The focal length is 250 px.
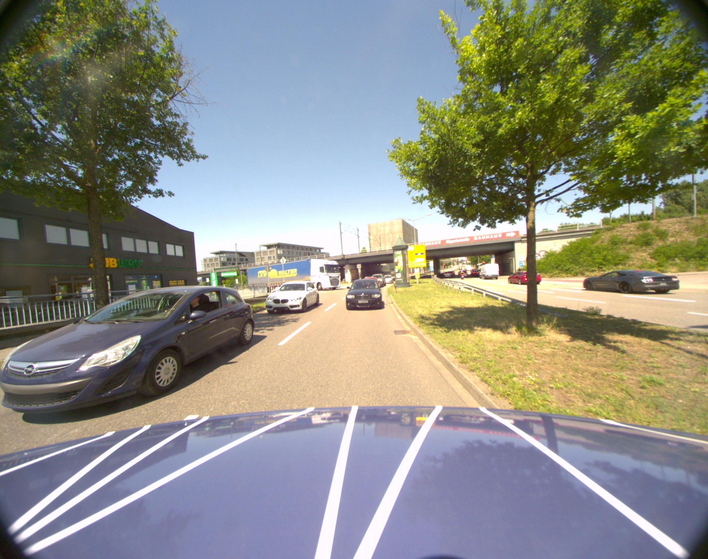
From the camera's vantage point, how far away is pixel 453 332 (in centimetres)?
650

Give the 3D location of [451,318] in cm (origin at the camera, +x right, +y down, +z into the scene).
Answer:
(335, 124, 863)

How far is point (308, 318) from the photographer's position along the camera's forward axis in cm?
1033

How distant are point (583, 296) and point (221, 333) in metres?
19.5

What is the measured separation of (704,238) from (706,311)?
35029mm

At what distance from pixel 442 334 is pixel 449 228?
3380mm

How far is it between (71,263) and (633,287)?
32191 millimetres

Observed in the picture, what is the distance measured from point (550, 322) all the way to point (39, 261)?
76.9 ft

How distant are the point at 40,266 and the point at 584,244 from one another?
5318 cm

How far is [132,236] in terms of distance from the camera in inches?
749

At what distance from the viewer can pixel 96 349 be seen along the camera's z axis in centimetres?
304

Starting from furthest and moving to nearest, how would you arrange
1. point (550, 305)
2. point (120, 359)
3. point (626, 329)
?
point (550, 305) > point (626, 329) > point (120, 359)

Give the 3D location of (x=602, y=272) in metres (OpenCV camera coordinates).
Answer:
(29.04, -1.10, 29.17)

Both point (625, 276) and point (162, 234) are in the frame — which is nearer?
point (625, 276)

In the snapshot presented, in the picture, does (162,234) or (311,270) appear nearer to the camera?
(162,234)

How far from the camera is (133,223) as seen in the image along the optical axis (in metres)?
6.57

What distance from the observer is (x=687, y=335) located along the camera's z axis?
232 inches

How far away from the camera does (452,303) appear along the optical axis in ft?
42.4

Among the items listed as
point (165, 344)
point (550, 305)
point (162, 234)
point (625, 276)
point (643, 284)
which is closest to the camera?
point (165, 344)

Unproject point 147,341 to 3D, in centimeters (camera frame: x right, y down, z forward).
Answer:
(-282, 80, 337)

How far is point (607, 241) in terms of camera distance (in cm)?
3403

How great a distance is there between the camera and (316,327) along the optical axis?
8458 millimetres

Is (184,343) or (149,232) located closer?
(184,343)
